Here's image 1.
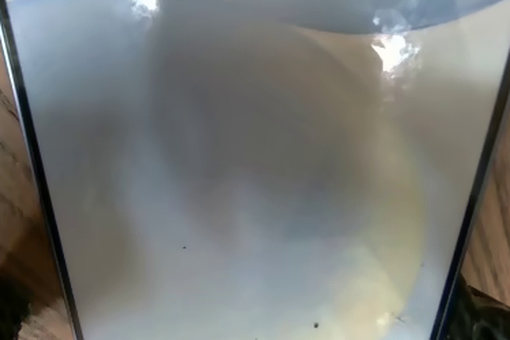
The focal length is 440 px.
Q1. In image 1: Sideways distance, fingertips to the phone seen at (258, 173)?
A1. Right: 0.6 cm.

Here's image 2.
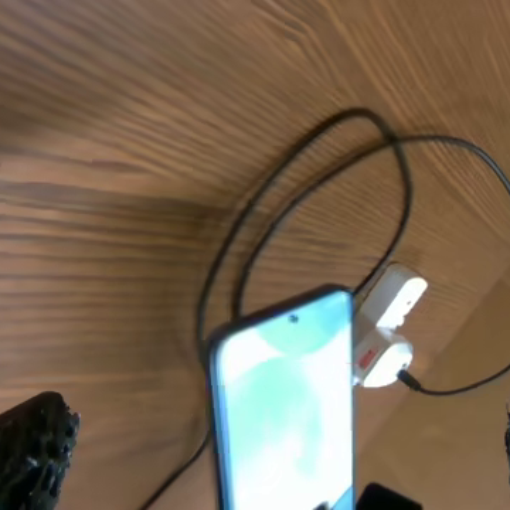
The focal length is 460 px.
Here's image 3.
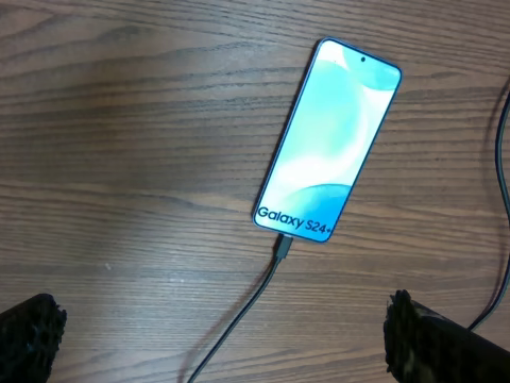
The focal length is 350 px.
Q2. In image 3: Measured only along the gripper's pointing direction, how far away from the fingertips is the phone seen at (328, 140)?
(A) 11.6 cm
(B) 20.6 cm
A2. (B)

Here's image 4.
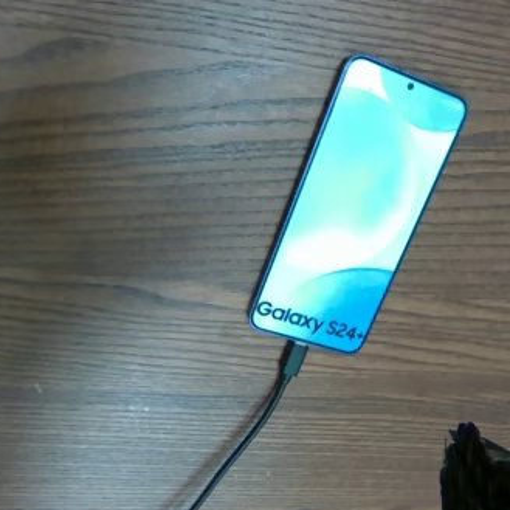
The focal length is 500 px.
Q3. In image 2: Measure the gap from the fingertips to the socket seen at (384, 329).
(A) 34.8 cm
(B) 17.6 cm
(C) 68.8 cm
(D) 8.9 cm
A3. (A)

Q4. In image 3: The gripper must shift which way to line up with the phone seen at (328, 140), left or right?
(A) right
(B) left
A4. (A)

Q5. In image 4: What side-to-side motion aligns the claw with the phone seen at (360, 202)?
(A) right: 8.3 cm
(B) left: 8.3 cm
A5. (A)

